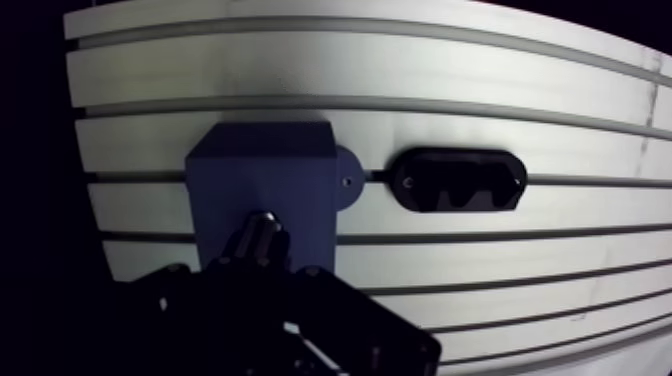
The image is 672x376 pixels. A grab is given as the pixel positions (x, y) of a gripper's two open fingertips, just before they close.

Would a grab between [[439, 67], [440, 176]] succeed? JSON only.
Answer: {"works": false, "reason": "finger_hits_object"}

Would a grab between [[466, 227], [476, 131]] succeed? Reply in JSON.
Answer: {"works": true}

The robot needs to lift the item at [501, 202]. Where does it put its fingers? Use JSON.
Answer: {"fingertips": [[460, 215], [466, 139]]}

